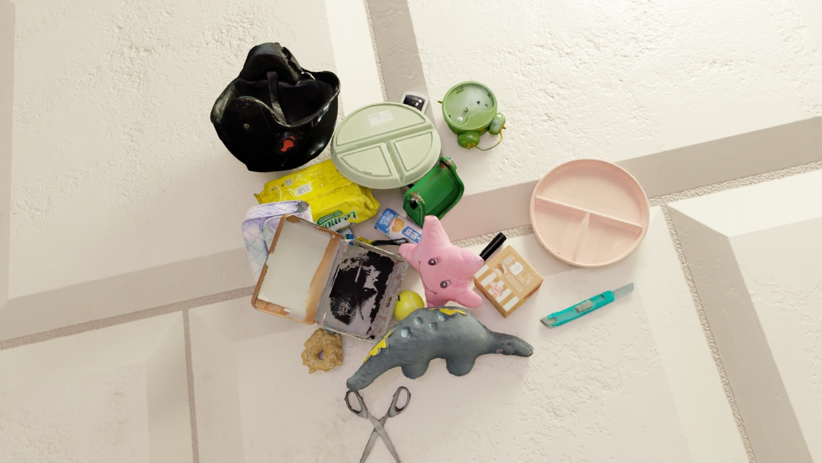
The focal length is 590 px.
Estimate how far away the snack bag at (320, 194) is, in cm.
122.0
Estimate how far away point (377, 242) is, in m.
1.174
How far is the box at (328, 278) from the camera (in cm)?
109.3
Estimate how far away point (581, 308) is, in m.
1.121
